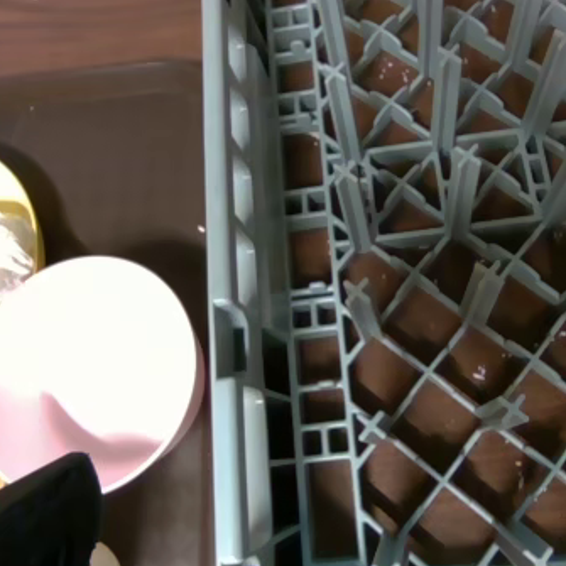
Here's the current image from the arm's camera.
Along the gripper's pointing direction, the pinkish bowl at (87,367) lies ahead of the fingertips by 188 millimeters.
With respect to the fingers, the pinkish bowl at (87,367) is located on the left.
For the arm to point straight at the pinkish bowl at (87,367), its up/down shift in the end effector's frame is 90 millimeters down.
